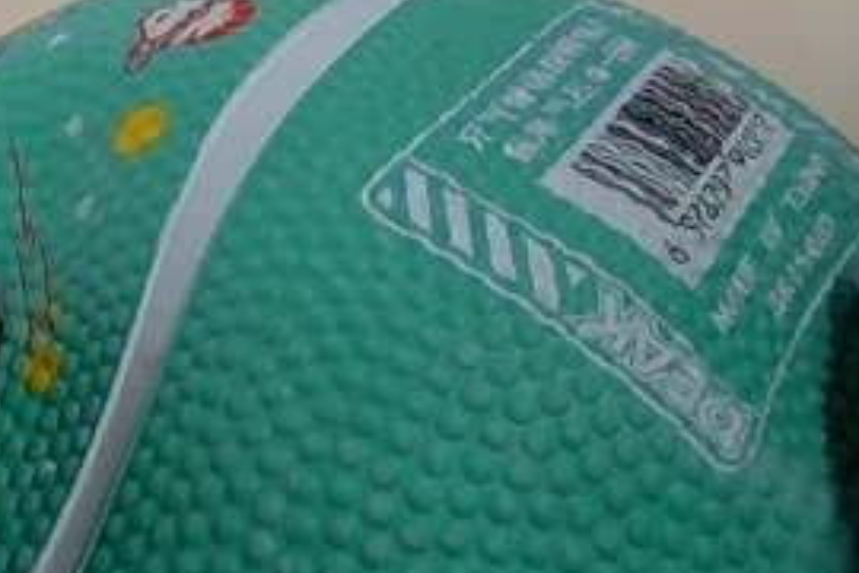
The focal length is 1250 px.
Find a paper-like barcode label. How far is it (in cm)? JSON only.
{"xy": [669, 170], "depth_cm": 10.5}
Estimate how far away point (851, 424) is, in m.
0.095
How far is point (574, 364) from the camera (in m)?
0.089
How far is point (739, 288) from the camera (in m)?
0.099
